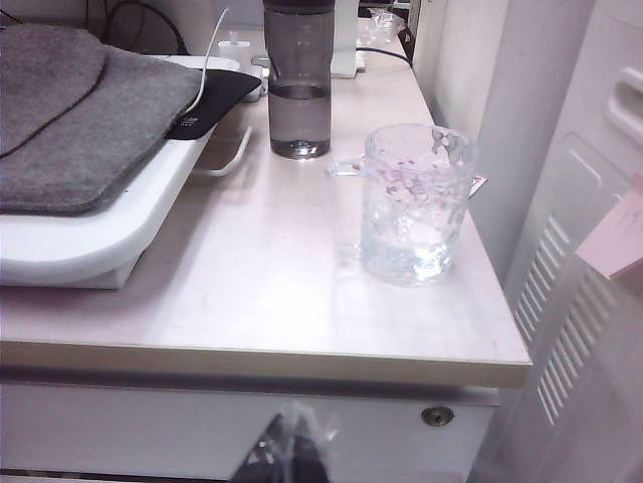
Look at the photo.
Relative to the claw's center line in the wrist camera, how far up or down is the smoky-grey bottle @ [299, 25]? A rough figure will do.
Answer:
Looking through the wrist camera, the vertical separation between the gripper's forward line and the smoky-grey bottle is 0.05 metres up.
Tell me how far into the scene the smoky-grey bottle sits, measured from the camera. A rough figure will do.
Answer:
In camera coordinates, the smoky-grey bottle has a depth of 0.44 metres.
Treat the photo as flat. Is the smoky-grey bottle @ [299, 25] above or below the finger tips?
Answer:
In the photo, the smoky-grey bottle @ [299, 25] is above the finger tips.
